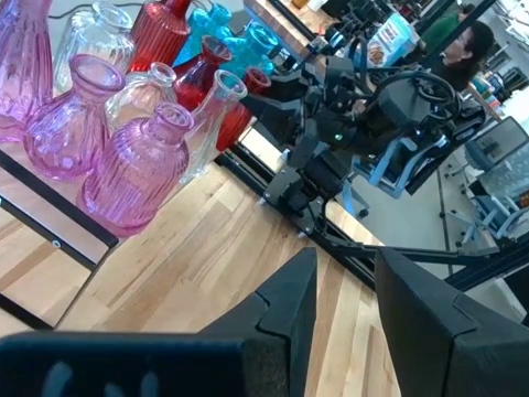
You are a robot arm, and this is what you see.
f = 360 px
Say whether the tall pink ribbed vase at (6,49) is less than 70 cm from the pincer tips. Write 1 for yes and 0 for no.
1
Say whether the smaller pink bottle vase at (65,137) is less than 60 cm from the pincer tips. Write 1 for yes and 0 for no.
1
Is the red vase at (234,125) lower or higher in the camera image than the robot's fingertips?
higher
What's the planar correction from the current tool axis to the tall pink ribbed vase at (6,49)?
left: 23.9 cm; up: 7.2 cm
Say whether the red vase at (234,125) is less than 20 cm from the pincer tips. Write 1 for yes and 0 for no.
0
